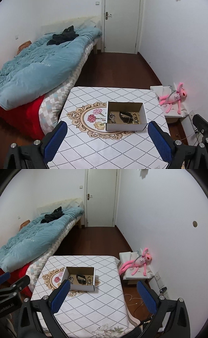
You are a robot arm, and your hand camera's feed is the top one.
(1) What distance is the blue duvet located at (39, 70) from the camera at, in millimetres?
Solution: about 481 millimetres
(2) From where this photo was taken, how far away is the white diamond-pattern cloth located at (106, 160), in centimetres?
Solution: about 29.1 centimetres
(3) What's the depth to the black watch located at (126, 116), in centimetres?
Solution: about 45.3 centimetres
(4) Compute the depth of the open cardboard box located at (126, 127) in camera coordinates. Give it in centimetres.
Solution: about 36.8 centimetres
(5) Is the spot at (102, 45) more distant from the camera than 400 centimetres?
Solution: no
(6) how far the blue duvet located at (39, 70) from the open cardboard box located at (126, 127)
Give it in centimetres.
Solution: about 55.1 centimetres
